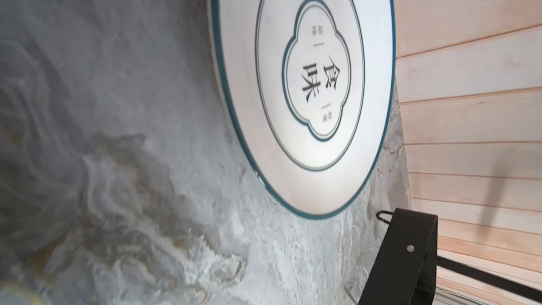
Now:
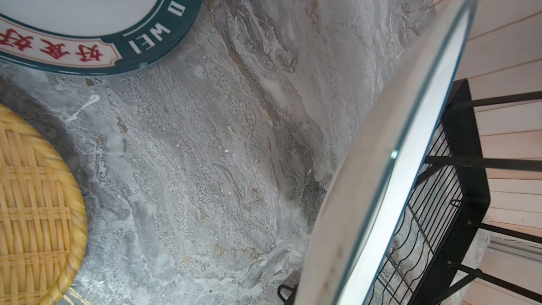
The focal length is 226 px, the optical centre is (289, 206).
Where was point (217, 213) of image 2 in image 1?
out of view
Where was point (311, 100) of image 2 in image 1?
[270, 298]
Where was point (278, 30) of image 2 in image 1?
[215, 235]
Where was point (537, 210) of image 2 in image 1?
hidden
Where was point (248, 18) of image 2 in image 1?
[150, 248]
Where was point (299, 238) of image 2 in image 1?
out of view
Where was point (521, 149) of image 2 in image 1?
[457, 233]
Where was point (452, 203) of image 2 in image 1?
hidden
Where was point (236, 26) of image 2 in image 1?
[120, 278]
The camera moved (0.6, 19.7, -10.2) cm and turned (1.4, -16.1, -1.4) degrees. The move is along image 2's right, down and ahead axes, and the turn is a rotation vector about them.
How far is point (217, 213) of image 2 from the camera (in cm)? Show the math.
Match in image 1: out of view, so can't triangulate
Estimated depth ≈ 24.2 cm
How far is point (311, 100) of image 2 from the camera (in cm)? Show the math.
Match in image 1: (270, 298)
Lens distortion: small, but non-square pixels can throw off triangulation
Estimated depth ≈ 28.1 cm
